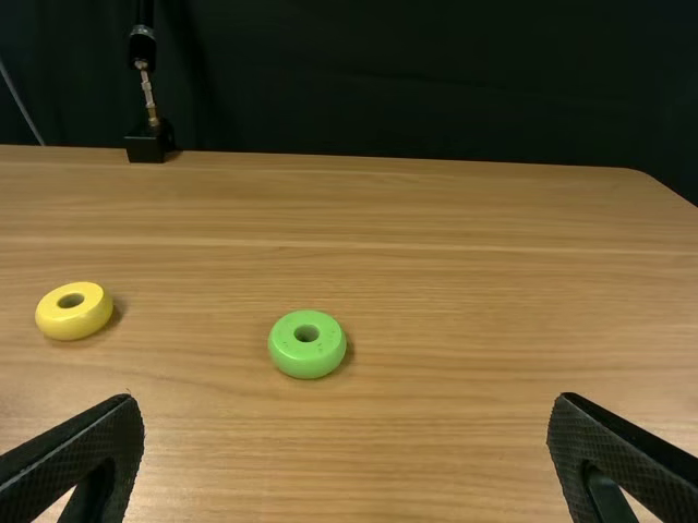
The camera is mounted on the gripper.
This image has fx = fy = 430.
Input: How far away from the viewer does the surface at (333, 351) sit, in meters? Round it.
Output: 0.28 m
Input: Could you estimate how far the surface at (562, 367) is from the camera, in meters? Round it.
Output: 0.30 m
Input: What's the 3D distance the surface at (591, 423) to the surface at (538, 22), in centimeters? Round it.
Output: 64 cm
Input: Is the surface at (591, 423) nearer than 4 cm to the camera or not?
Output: Nope
